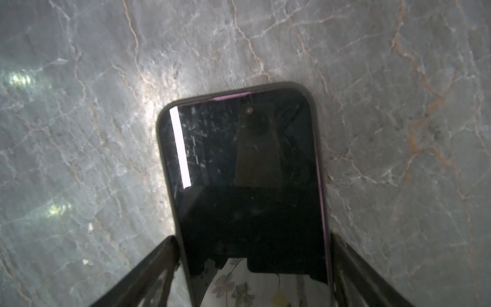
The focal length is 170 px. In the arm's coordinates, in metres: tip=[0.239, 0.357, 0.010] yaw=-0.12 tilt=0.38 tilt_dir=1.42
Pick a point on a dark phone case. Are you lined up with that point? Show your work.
Dark phone case: at (292, 85)
Spot straight below the gripper: (250, 246)
Error right in the picture ≈ 0.023 m
Error up in the picture ≈ 0.079 m
Picture right, in the arm's axes = (cos(yaw), sin(yaw)) = (cos(-0.12), sin(-0.12)) = (0.993, -0.120)
Picture up, in the arm's axes = (-sin(yaw), cos(yaw)) = (0.120, 0.993)
Move = error right × picture right + error up × picture up = 0.023 × (0.993, -0.120) + 0.079 × (0.120, 0.993) = (0.032, 0.076) m
Target = tip + move = (0.239, 0.357) + (0.032, 0.076) = (0.271, 0.433) m
Distance to move = √(0.032² + 0.076²) = 0.082 m
Lined up (within 0.02 m)? 0.082 ≥ 0.02, so no
